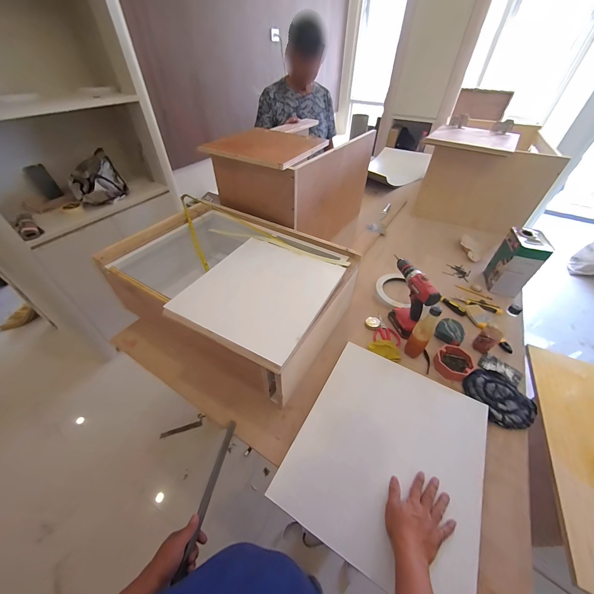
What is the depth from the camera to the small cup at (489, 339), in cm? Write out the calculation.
Opposite edges: (496, 328), (478, 352)
Physical size parallel to the image plane ≈ 9.9 cm
Apparent size = sqrt((496 - 478)^2 + (352 - 328)^2) = 30 px
Focal length ≈ 250 px
Distance = focal length * physical size / apparent size = 250 * 9.9 / 30 = 82.5 cm
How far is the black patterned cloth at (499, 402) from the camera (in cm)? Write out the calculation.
Opposite edges: (468, 375), (530, 427)
Physical size parallel to the image plane ≈ 23.2 cm
Apparent size = sqrt((530 - 468)^2 + (427 - 375)^2) = 81 px
Distance = focal length * physical size / apparent size = 250 * 23.2 / 81 = 71.6 cm
